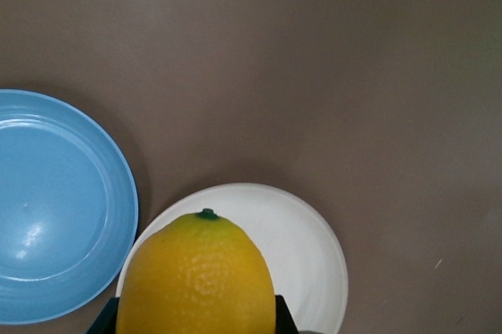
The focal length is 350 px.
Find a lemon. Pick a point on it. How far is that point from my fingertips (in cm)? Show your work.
Where the fingertips would meet: at (196, 309), depth ≈ 16.4 cm
Lemon: at (195, 324), depth ≈ 11.3 cm
Ahead = object depth - fingertip depth = 11.3 - 16.4 = -5.1 cm
Right of the fingertips ≈ 0.3 cm
Down from the fingertips ≈ -1.4 cm
Total distance = √(ahead² + right² + down²) = √((-5.1)² + 0.3² + (-1.4)²) = 5.3 cm
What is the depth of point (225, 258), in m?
0.12
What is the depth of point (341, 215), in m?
0.35
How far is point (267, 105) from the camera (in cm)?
32.3
